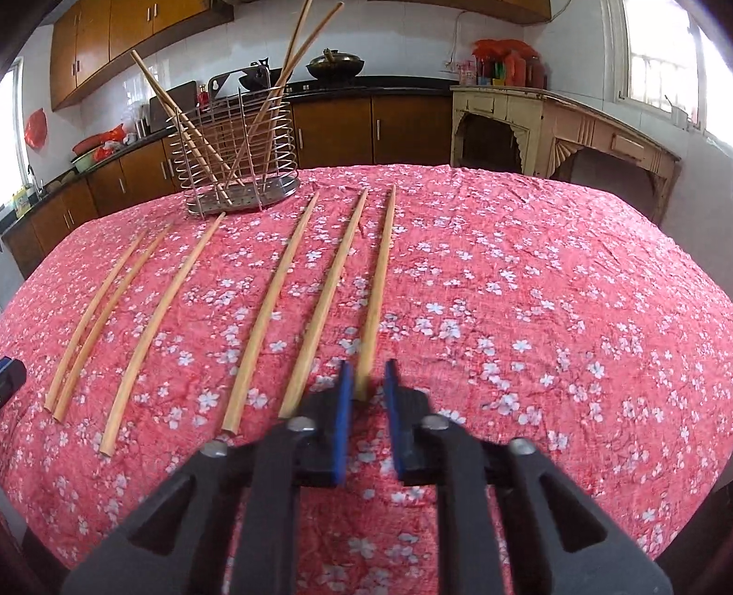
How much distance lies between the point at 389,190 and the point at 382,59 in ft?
5.702

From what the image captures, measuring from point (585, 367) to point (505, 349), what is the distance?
0.175 feet

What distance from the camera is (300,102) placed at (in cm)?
108.1

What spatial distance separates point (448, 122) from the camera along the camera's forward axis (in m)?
1.188

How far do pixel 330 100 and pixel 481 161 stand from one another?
0.746m

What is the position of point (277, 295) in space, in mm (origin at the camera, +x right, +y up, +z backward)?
(-55, 1, -173)

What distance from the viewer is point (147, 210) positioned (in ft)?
1.130

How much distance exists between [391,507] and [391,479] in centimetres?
1.2

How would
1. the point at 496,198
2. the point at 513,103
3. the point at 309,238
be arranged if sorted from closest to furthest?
1. the point at 309,238
2. the point at 496,198
3. the point at 513,103

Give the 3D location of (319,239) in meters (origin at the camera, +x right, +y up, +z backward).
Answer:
(-0.038, 0.047, -0.225)

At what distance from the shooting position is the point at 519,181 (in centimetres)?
37.5

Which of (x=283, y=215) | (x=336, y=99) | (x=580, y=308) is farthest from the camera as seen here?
(x=336, y=99)

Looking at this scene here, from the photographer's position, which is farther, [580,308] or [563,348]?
[580,308]

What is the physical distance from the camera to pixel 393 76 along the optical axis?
55.99 inches

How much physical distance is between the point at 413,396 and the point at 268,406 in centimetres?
6.9

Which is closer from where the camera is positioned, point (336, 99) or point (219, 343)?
point (219, 343)

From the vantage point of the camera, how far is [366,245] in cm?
21.7

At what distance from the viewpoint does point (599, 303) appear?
160mm

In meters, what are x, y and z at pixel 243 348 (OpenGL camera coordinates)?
(-0.066, -0.027, -0.143)

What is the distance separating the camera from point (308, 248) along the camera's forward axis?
216 mm

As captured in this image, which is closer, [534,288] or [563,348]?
[563,348]

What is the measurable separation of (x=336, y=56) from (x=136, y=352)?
159.1cm

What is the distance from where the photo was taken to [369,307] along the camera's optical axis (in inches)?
6.35
